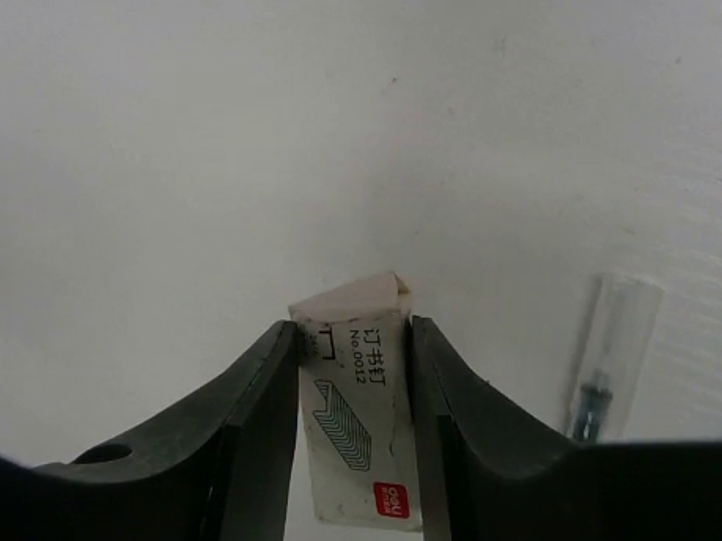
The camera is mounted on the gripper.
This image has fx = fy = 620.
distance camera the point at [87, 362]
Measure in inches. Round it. 10
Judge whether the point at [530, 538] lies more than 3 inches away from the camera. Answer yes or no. No.
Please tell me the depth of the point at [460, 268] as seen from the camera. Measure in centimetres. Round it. 18
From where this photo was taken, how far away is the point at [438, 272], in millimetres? 183
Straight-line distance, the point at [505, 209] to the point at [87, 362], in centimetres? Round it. 19
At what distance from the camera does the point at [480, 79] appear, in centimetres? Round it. 17
